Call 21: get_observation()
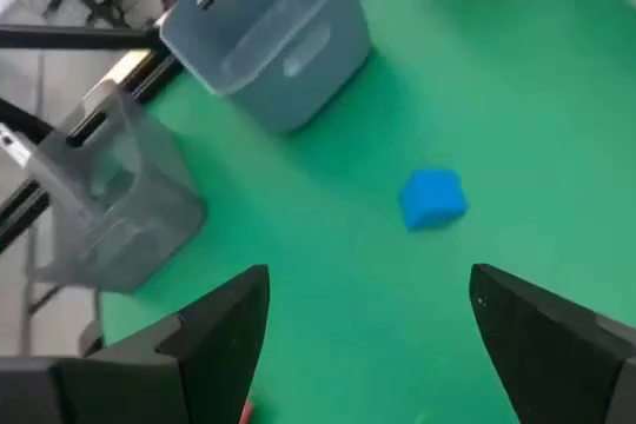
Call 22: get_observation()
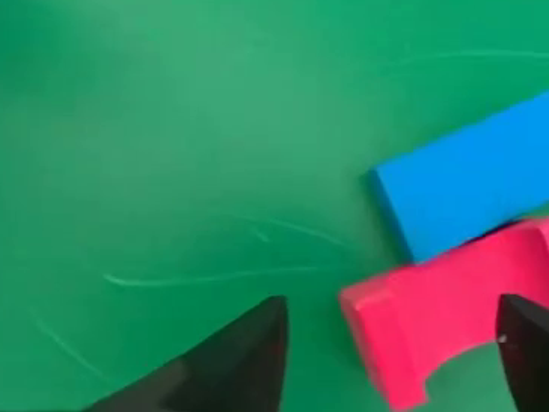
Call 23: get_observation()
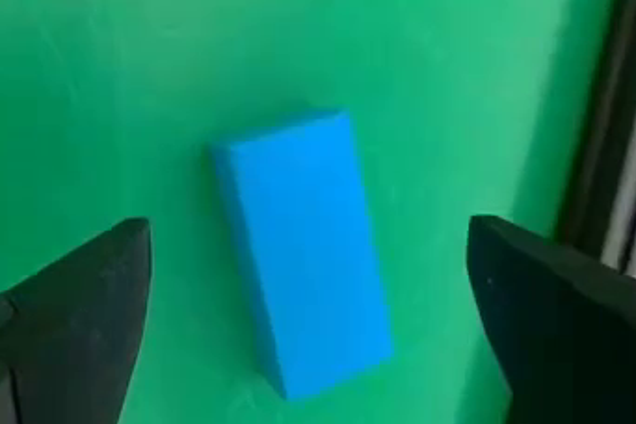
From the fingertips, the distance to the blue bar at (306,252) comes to 1.9 cm.
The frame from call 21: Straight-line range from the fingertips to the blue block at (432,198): 13.7 cm.
